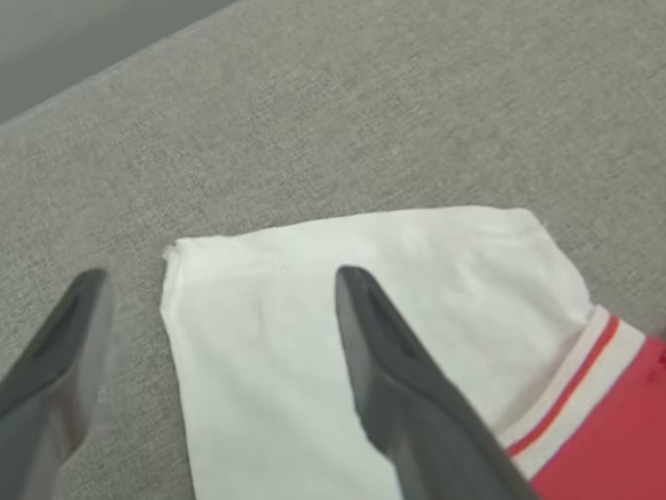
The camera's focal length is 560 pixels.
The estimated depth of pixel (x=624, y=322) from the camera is 19.2 centimeters.
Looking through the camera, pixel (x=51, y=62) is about 40.6 centimeters away.
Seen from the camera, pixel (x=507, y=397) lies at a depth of 18.4 centimeters.
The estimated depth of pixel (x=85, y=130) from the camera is 19.7 centimeters.
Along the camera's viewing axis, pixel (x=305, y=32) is 22.1 centimeters out.
